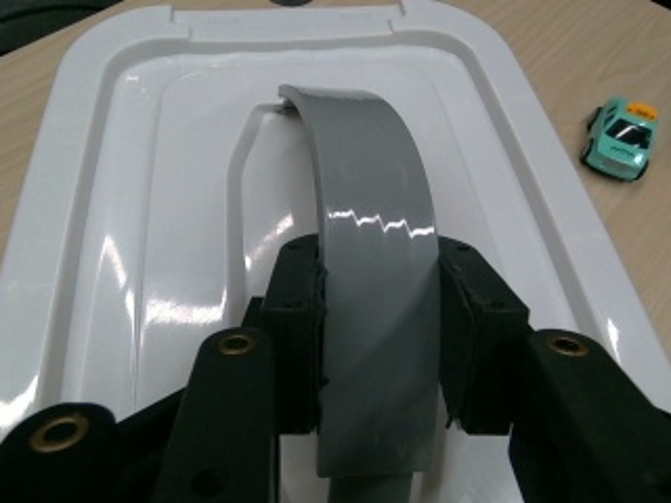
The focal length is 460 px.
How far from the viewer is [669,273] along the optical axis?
0.29 metres

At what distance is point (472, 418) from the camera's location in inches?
3.23

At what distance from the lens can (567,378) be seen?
0.216 feet

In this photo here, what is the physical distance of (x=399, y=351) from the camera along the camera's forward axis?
9.4 cm

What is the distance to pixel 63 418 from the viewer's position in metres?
0.06

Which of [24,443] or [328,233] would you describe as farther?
[328,233]

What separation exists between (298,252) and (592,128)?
32.1 centimetres

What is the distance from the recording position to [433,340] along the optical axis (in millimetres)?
95

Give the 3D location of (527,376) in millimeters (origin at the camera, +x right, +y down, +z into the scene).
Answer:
(31, 20, 74)

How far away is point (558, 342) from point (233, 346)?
5.4 centimetres

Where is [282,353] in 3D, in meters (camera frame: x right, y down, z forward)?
(-0.009, 0.018, 0.079)

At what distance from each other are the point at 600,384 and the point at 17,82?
1.362ft

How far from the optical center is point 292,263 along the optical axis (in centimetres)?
9.5

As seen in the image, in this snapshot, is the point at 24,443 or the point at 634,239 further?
the point at 634,239

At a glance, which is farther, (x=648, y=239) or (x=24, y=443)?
(x=648, y=239)

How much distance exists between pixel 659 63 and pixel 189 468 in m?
0.49

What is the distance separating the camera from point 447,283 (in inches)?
3.58
